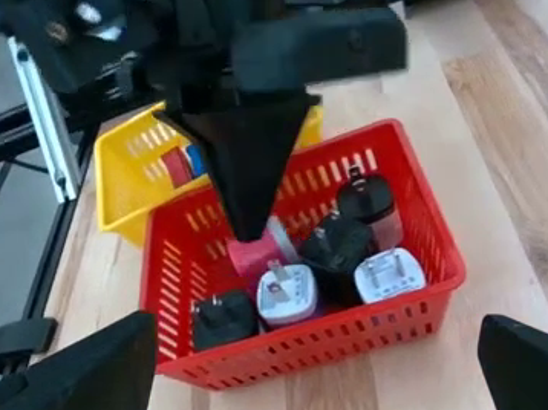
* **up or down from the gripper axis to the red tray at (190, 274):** Down.
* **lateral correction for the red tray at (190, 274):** 0.06 m left.
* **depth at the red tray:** 0.30 m.
